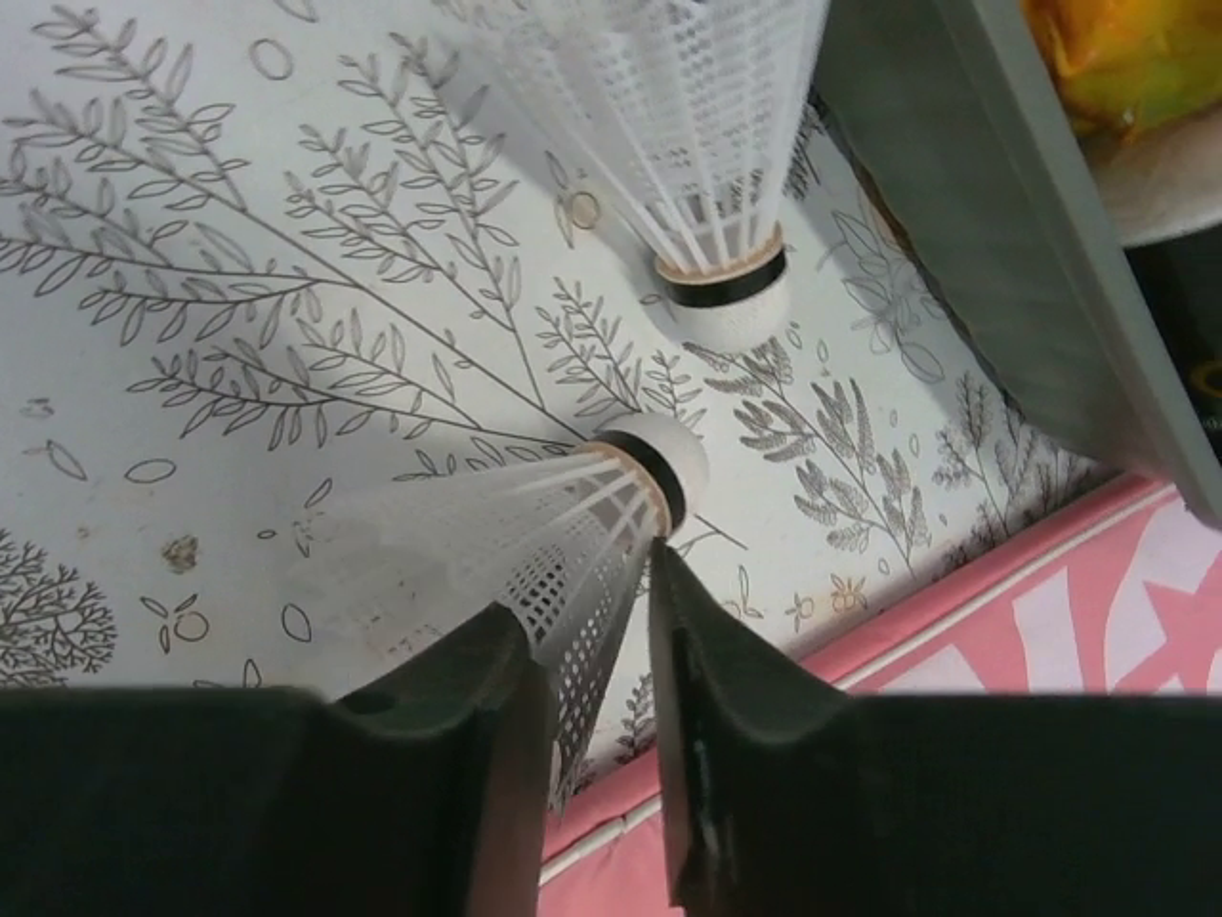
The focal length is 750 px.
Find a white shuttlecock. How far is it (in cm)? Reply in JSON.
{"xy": [545, 539], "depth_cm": 13.1}
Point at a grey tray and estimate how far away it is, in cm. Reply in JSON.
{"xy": [936, 86], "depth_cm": 13.7}
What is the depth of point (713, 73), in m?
0.114
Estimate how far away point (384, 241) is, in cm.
13.9
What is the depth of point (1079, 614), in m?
0.244
